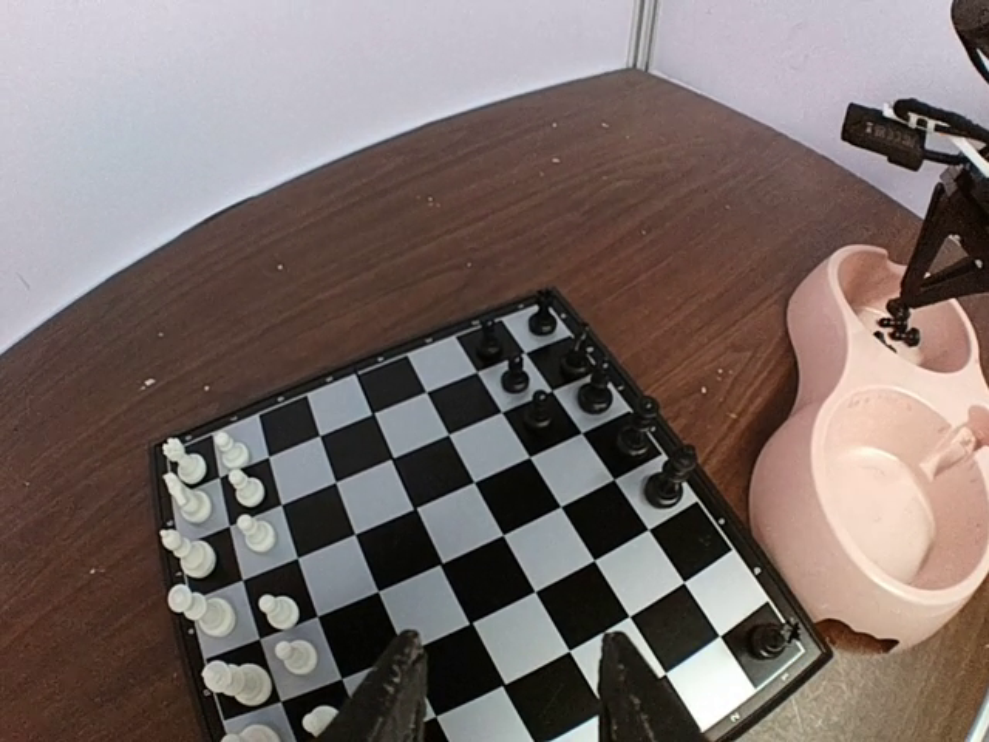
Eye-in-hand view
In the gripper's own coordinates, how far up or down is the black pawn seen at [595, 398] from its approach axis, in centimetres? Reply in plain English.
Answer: The gripper's vertical error to the black pawn seen at [595, 398], expressed in its own frame, is 3.4 centimetres down.
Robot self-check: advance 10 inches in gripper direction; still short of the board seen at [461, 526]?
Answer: no
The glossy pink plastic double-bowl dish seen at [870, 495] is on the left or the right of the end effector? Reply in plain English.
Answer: Measured against the claw, the glossy pink plastic double-bowl dish seen at [870, 495] lies right.
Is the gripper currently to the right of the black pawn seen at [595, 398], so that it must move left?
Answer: no
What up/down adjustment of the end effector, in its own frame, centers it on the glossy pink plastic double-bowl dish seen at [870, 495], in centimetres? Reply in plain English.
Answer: The up/down offset of the glossy pink plastic double-bowl dish seen at [870, 495] from the tool axis, in gripper coordinates, is 7.8 centimetres down.
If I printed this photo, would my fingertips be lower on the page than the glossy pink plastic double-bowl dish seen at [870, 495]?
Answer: Yes.
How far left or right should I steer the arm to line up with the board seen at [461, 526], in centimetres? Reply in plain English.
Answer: The lateral move that lines the hand up with the board seen at [461, 526] is 2.5 centimetres to the left.
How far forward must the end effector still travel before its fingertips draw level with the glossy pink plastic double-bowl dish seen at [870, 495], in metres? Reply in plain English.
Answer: Moving straight along its axis, the tool tip reaches the level of the glossy pink plastic double-bowl dish seen at [870, 495] after 0.145 metres.
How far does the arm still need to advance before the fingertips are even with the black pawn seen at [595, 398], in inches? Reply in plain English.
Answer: Along where the gripper points, the separation between its tips and the black pawn seen at [595, 398] is 7.4 inches.
